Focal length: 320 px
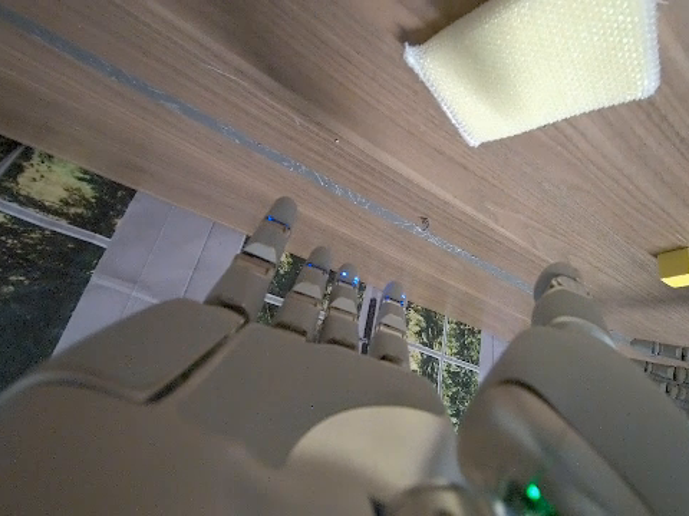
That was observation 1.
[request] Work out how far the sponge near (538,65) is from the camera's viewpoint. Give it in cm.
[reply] Roughly 14.7 cm
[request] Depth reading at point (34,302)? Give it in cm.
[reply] Roughly 43.7 cm
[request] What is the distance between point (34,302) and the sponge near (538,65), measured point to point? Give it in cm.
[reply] Roughly 55.9 cm
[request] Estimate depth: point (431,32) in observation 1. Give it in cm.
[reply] Roughly 17.0 cm
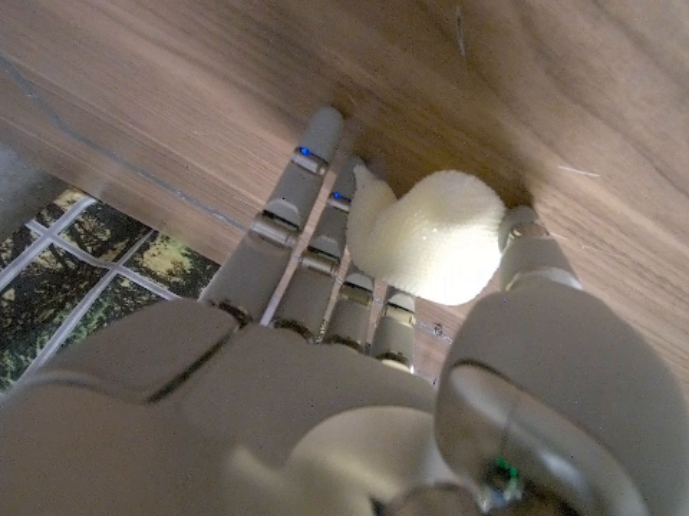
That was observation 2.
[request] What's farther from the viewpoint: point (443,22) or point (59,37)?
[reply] Point (59,37)
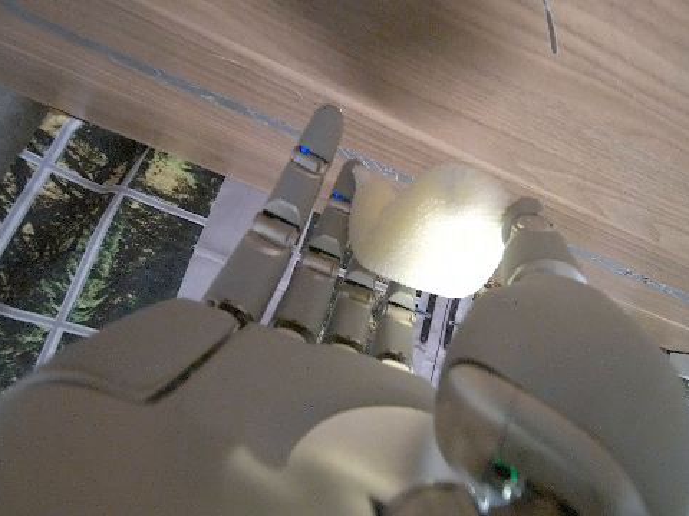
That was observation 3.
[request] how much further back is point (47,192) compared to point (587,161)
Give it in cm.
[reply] Roughly 36.0 cm
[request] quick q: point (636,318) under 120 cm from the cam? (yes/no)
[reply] Yes
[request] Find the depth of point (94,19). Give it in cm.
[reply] Roughly 28.1 cm
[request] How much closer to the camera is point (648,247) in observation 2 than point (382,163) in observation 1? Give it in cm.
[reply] 16.7 cm
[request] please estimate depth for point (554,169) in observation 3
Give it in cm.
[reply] Roughly 22.2 cm
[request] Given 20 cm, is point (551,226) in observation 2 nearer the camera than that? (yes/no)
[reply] Yes
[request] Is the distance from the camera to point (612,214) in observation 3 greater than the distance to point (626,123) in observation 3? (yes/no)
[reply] Yes
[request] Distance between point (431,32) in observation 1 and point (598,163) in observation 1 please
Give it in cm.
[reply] Roughly 14.9 cm
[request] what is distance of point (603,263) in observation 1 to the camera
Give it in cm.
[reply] Roughly 31.7 cm
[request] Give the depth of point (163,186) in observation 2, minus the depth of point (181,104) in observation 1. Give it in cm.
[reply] 6.5 cm
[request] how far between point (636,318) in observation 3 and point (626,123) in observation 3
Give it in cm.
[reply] Roughly 50.4 cm
